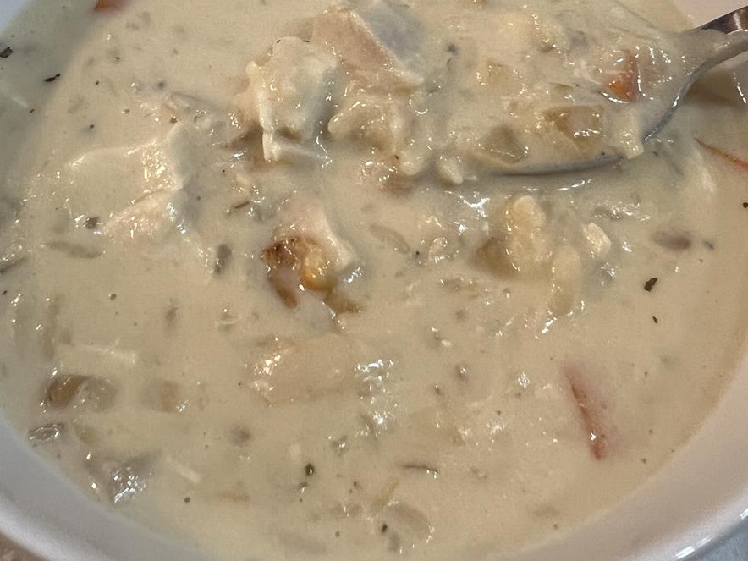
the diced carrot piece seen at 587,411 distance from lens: 9.7 in
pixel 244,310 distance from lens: 10.0 in
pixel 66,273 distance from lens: 10.2 in
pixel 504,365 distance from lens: 9.9 in
